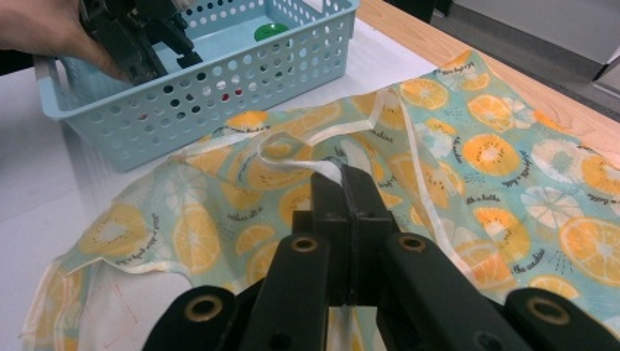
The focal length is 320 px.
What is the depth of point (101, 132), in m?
0.26
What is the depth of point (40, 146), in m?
0.33
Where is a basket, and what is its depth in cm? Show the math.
Position in the image: (136, 120)
Opposite edges: (65, 121), (354, 16)
Size in the image = sqrt((354 - 65)**2 + (121 - 16)**2) = 307 px
Physical size ~ 26.6 cm
Distance from the camera = focal length * physical size / size in the image = 320 * 26.6 / 307 = 27.7 cm
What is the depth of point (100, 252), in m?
0.22
